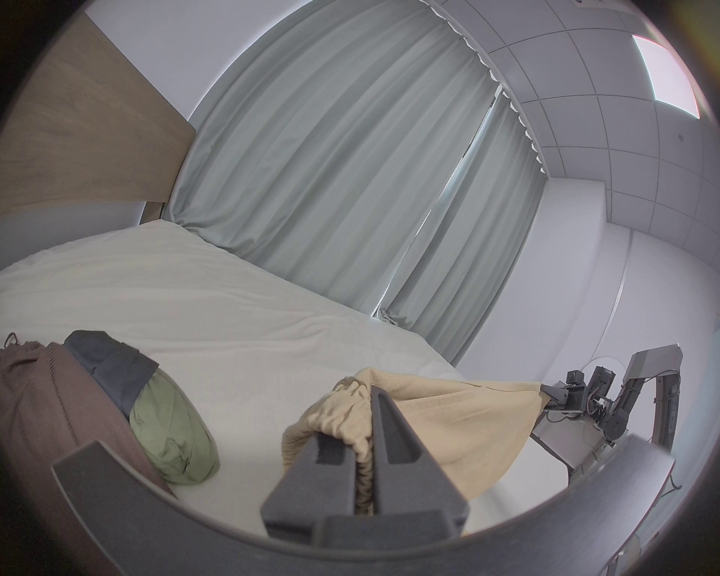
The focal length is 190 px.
Question: Determine whether the spot at pixel x=380, y=263 or the spot at pixel x=336, y=331 is closer to the camera.
Answer: the spot at pixel x=336, y=331

Question: What's the depth to the spot at pixel x=511, y=296? Roughly is fine.
Answer: 1.8 m

Question: At what distance from the camera does the spot at pixel x=516, y=360 appear? Roughly is fine.
Answer: 1.5 m

Question: Report the point-to-point distance between the spot at pixel x=511, y=296 and the spot at pixel x=234, y=395. Roughly is fine.
Answer: 2.4 m

Question: Is the spot at pixel x=278, y=308 less than 2 m from the camera? Answer yes or no.
Answer: yes

